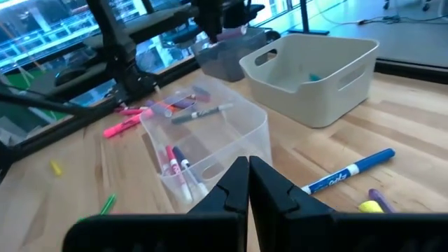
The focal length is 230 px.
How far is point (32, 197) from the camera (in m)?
0.42
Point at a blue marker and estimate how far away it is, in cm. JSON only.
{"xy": [361, 165], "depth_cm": 25.1}
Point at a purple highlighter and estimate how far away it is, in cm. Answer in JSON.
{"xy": [375, 196], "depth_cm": 22.3}
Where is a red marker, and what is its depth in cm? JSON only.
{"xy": [173, 161], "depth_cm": 35.3}
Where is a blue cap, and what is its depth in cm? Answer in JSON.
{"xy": [380, 157], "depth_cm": 25.2}
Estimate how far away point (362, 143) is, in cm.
28.6
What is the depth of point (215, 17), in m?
0.53
